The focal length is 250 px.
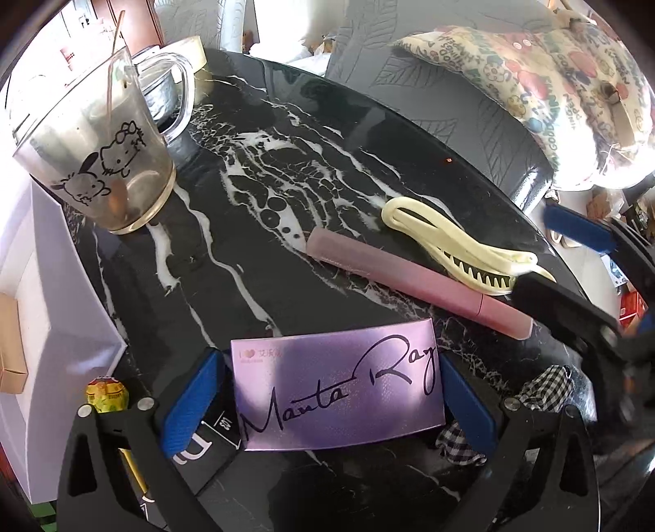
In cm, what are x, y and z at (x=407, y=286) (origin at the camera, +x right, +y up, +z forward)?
(3.8, -0.4, 11.4)

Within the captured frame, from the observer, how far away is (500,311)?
107 millimetres

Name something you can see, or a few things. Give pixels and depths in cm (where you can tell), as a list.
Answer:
- white box (37,310)
- glass cartoon mug (94,160)
- black marble table (254,196): 14.4 cm
- pink stick (414,282): 11.3 cm
- black carton (204,458): 9.4 cm

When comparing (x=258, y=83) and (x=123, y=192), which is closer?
(x=123, y=192)

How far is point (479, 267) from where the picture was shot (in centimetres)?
10.6

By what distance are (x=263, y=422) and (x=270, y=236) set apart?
94 millimetres

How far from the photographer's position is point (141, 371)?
0.354 ft

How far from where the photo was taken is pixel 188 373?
8.5 cm

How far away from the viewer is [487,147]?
245mm

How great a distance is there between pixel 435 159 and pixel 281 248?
128 mm

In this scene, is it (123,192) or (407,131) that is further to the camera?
(407,131)

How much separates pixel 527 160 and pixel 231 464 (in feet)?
1.32

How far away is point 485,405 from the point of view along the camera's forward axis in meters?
0.07

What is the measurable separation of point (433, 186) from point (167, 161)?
0.586 feet

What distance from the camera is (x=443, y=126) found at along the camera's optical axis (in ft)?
0.89

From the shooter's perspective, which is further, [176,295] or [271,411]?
[176,295]

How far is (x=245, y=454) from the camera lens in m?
0.10

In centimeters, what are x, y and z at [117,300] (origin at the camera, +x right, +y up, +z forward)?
(-13.5, -1.5, 12.1)
